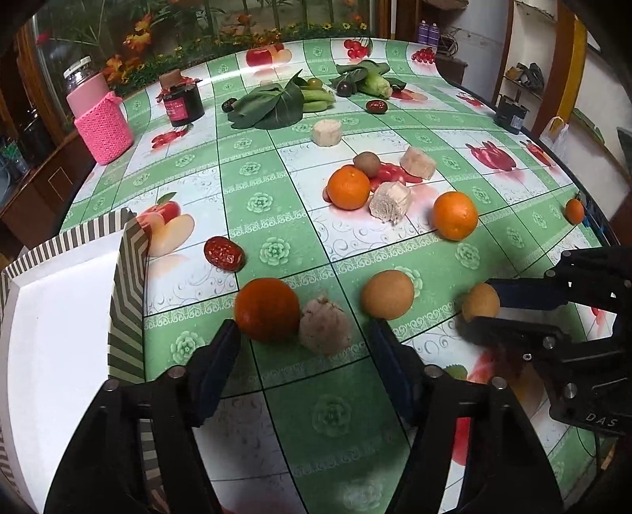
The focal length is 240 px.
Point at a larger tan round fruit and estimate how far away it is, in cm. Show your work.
Pixel: (387, 294)
Edges: (376, 318), (400, 270)
Span in pixels = √((400 - 376)² + (318 - 270)²) = 54 px
Physical span ≈ 2.7 cm
Distance = focal length · physical span / span in pixels = 240 · 2.7 / 54 = 12.0 cm
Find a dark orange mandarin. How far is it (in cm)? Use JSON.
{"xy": [266, 310], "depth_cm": 10.4}
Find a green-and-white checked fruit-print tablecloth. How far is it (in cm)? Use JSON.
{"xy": [272, 197], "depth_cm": 18.3}
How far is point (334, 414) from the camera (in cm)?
9.9
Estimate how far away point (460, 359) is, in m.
0.11
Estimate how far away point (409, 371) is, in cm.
7.3
